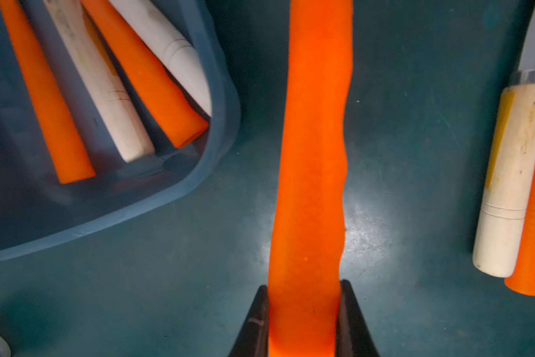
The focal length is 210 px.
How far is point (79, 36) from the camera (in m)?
0.156
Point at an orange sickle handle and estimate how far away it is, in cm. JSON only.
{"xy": [308, 233], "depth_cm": 7.5}
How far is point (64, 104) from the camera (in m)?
0.187
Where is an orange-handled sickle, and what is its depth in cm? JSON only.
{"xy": [73, 166], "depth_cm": 18.4}
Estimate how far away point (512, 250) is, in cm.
15.7
